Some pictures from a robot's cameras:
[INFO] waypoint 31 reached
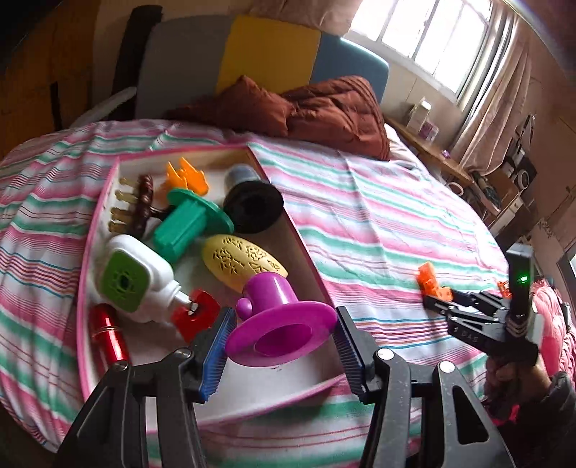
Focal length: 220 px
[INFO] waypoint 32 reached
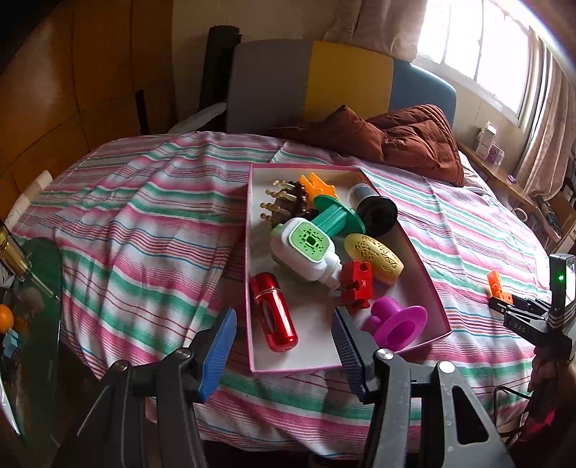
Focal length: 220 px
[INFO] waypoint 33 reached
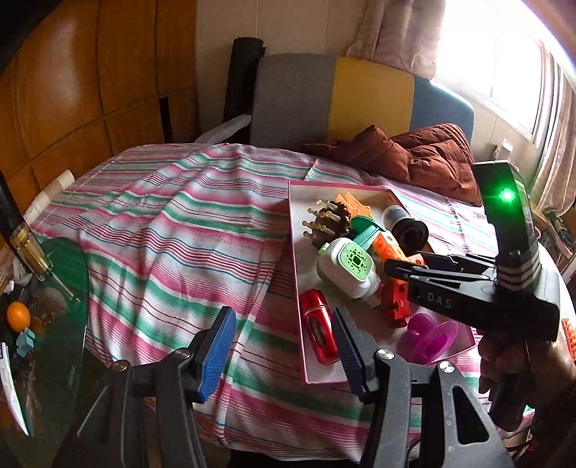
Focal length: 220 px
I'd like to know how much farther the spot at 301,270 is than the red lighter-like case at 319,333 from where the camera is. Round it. Around 8 cm deeper.
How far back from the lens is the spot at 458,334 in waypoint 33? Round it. Estimated at 18 cm.
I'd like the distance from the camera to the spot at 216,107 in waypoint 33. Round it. 116 cm, roughly.
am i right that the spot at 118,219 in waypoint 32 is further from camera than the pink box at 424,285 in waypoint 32 Yes.
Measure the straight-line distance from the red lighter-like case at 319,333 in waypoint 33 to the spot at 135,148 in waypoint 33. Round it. Looks like 84 cm.
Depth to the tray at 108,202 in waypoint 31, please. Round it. Maybe 18 cm.
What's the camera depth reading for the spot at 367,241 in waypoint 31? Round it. Maybe 28 cm.
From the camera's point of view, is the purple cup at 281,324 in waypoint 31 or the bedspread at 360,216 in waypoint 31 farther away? That's the bedspread.
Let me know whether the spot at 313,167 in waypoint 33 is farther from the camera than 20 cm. Yes.
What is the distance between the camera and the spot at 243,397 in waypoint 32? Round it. Approximately 15 cm.
